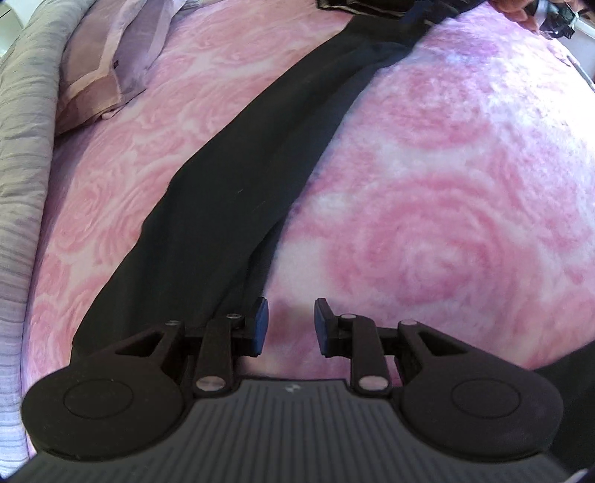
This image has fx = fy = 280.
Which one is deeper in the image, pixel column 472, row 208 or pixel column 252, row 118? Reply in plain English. Checking pixel column 252, row 118 against pixel column 472, row 208, the farther from the camera turns out to be pixel column 252, row 118.
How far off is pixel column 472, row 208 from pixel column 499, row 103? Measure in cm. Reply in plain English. The vector from pixel column 499, row 103 to pixel column 472, row 208 has a length of 13.3 centimetres.
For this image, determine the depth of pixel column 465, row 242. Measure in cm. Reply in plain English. Relative to the camera, pixel column 465, row 242 sits at a depth of 15.7 centimetres.
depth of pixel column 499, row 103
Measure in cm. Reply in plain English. Pixel column 499, row 103 lies at roughly 18.5 centimetres from the camera.
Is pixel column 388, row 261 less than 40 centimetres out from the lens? Yes
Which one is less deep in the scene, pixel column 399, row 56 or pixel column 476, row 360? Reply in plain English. Comparing pixel column 399, row 56 and pixel column 476, row 360, the smaller distance from the camera belongs to pixel column 476, row 360.
